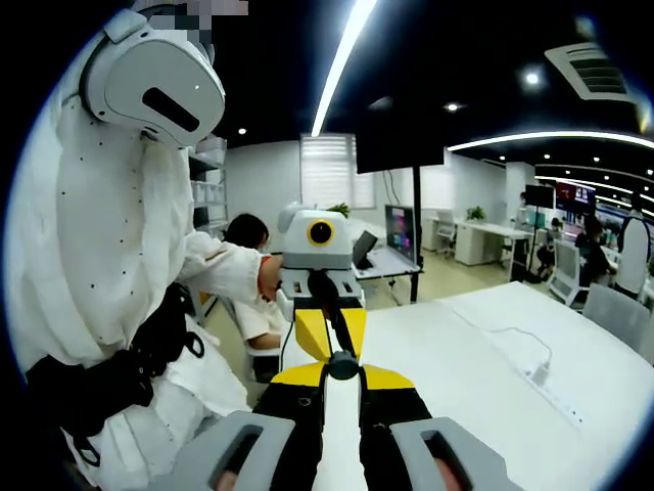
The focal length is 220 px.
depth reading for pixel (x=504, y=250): 3.6 meters
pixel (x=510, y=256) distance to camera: 3.3 meters
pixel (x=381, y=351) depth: 0.5 meters
